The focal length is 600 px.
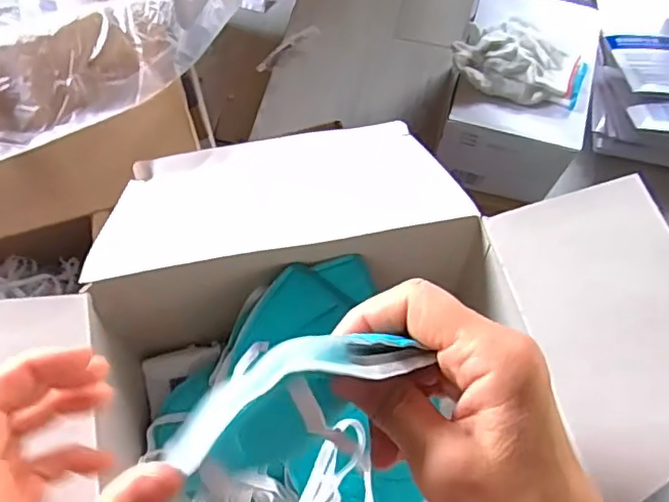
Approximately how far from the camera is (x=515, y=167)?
2.755 ft

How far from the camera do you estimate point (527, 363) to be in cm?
22.0

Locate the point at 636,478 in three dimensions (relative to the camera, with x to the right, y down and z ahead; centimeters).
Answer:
(15.2, 11.5, 30.0)

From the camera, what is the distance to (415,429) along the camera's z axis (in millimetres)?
229

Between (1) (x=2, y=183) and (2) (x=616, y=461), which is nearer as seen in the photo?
(2) (x=616, y=461)

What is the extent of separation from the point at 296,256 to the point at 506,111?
538 millimetres

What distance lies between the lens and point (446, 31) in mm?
1079

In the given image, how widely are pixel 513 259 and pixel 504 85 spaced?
0.517 metres

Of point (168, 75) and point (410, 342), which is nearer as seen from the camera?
point (410, 342)

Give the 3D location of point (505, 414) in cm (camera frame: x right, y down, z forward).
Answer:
(6.3, 6.0, 21.9)

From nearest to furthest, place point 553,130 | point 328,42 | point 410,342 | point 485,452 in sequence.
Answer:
point 485,452
point 410,342
point 553,130
point 328,42

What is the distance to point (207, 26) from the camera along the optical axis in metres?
0.607

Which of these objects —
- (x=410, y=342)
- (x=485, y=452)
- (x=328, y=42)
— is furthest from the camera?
(x=328, y=42)

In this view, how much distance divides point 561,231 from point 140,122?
421 millimetres

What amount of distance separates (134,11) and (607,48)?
76.8 cm

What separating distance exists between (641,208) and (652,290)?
0.179ft

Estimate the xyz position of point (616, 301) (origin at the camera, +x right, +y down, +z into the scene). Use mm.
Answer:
(162, 29, 343)

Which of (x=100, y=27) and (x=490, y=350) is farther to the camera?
(x=100, y=27)

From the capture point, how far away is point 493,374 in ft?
0.724

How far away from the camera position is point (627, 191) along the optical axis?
368 mm

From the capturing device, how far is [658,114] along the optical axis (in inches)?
36.18

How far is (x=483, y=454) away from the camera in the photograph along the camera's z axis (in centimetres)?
22.0
